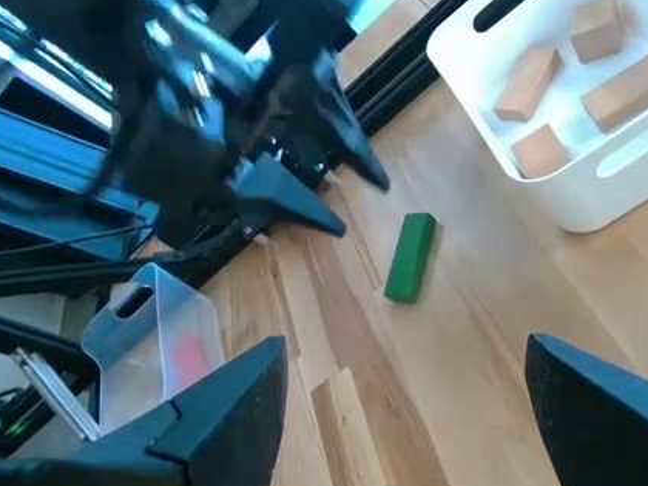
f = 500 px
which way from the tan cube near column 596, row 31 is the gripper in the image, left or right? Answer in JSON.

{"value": "left"}

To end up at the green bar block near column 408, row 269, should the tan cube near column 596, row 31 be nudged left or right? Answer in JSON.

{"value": "left"}

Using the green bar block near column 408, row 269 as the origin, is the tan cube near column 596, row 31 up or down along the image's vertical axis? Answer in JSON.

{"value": "up"}

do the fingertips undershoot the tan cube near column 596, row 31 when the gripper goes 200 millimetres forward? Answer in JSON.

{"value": true}

